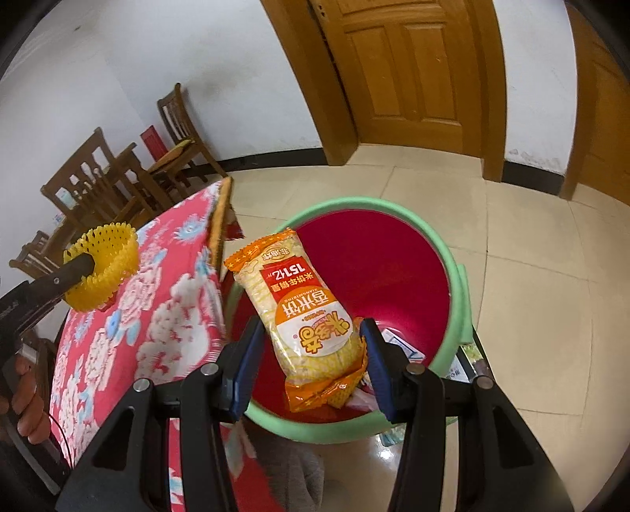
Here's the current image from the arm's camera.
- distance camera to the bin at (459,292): 0.162 m
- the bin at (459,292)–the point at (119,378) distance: 0.371 m
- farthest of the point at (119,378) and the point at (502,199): the point at (502,199)
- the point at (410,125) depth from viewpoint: 1.136 m
